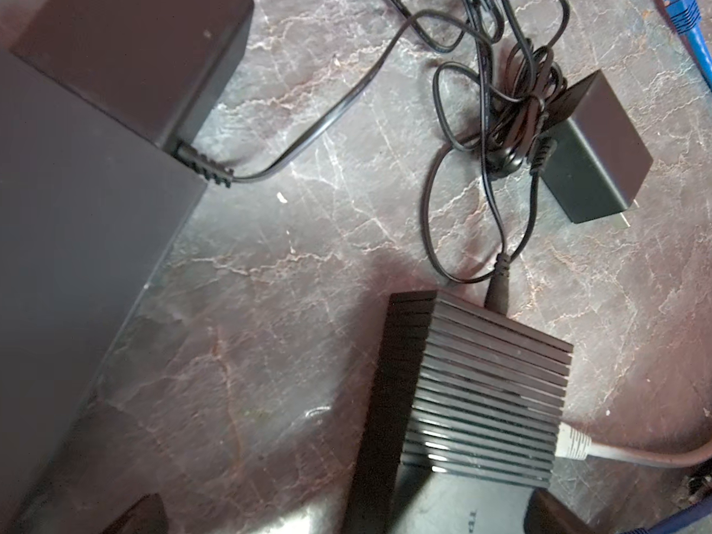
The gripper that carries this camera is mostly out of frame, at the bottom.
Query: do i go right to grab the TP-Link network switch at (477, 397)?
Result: Yes
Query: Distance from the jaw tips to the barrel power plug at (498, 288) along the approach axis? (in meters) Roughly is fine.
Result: 0.07 meters
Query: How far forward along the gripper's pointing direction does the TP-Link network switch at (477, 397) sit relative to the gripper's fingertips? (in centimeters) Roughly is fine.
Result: 3 centimeters
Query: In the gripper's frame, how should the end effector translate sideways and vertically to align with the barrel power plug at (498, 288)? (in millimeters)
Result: Right: 61 millimeters; up: 30 millimeters
